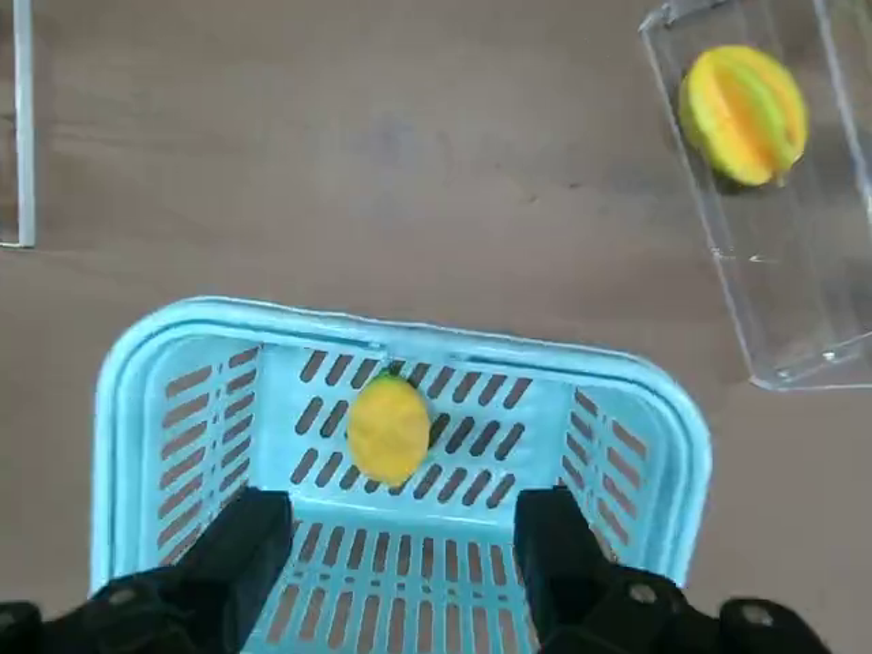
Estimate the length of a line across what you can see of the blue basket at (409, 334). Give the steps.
Actual span ≈ 32.3 cm
Edge pixels: (93, 455), (695, 538)
Apparent span = √((695 − 93)² + (538 − 455)²) = 608 px
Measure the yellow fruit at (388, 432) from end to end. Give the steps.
Actual span ≈ 8.5 cm
Edge pixels: (388, 375), (388, 484)
Apparent span = 484 − 375 = 109 px
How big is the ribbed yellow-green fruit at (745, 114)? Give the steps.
Actual span ≈ 10.0 cm
Edge pixels: (694, 62), (794, 163)
Apparent span = √((794 − 694)² + (163 − 62)²) = 142 px
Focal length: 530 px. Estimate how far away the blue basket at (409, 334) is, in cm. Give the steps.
Distance from the camera = focal length × actual span / apparent span = 530 × 32.3 / 608 = 28.2 cm
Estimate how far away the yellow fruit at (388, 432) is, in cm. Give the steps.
Distance from the camera = focal length × actual span / apparent span = 530 × 8.5 / 109 = 41.3 cm
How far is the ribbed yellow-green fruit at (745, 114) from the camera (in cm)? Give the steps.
Distance from the camera = focal length × actual span / apparent span = 530 × 10.0 / 142 = 37.3 cm
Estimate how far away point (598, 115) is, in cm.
41.5
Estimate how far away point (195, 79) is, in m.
0.411
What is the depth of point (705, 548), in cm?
47.8
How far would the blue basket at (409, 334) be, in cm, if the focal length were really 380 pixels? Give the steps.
Distance from the camera = focal length × actual span / apparent span = 380 × 32.3 / 608 = 20.2 cm
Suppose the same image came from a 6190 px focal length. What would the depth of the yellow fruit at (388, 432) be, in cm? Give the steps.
Distance from the camera = focal length × actual span / apparent span = 6190 × 8.5 / 109 = 482.7 cm
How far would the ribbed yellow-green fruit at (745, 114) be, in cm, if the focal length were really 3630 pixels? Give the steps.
Distance from the camera = focal length × actual span / apparent span = 3630 × 10.0 / 142 = 255.6 cm
